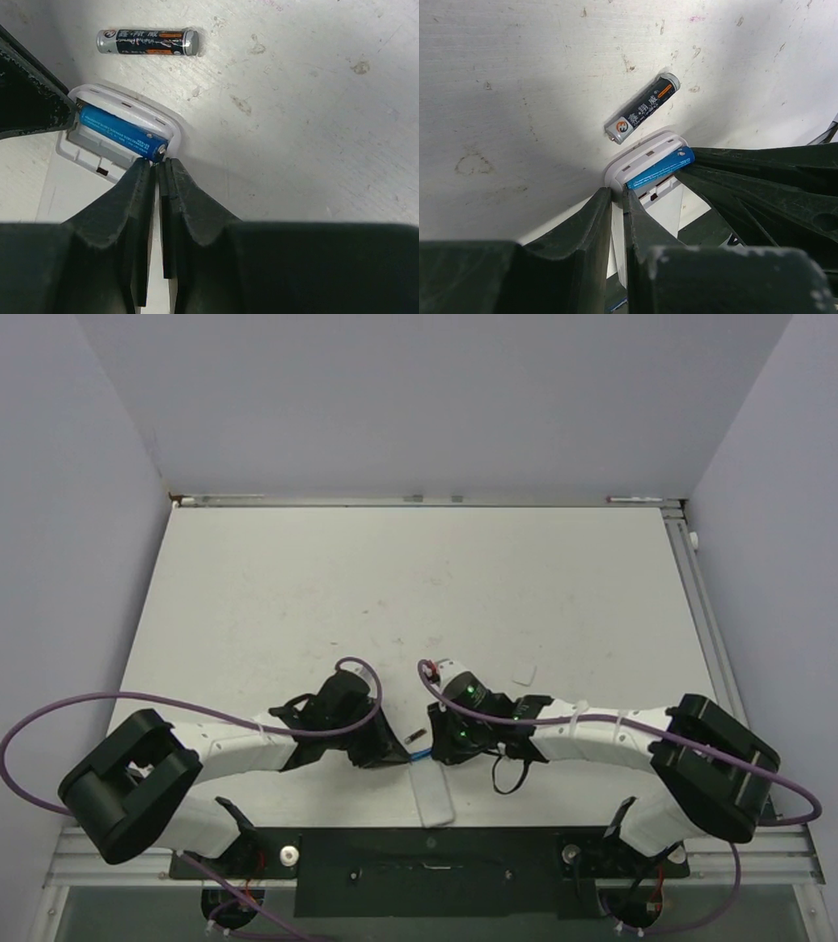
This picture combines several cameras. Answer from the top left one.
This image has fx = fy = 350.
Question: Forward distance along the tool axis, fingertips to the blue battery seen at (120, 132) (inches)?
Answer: Approximately 0.4 in.

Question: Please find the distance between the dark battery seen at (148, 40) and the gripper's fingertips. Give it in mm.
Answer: Roughly 51 mm.

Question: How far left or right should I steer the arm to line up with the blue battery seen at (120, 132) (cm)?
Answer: That's 1.5 cm to the left.

